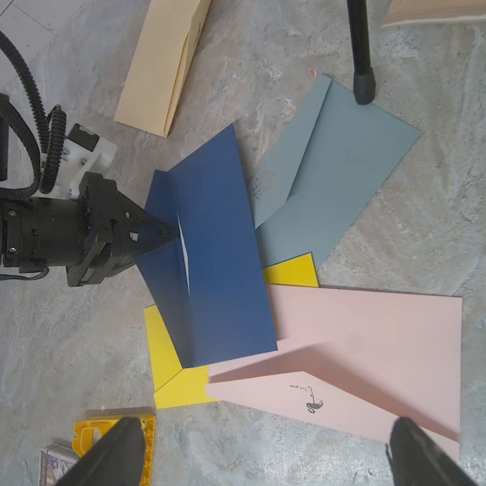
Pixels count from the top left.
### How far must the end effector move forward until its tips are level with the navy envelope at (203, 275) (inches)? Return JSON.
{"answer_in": 9}

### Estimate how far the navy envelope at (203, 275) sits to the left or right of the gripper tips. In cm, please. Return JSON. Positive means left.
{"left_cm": 7}

